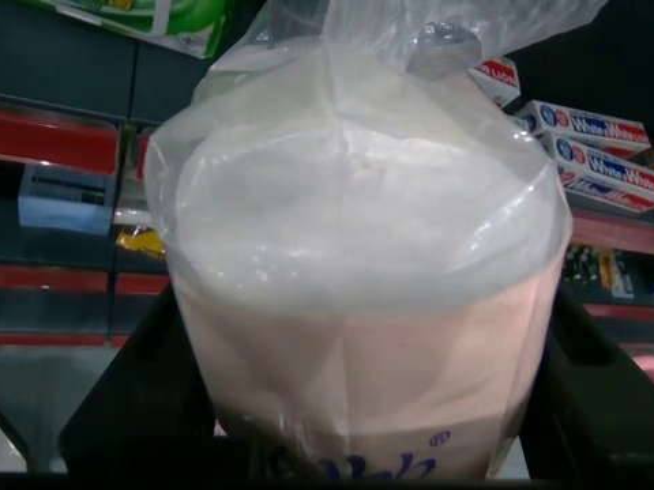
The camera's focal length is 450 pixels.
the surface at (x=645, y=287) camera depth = 1162 millimetres
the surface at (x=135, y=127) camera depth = 331 millimetres
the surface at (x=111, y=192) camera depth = 666 millimetres
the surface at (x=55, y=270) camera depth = 653 millimetres
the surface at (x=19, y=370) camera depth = 926 millimetres
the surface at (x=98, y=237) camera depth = 675 millimetres
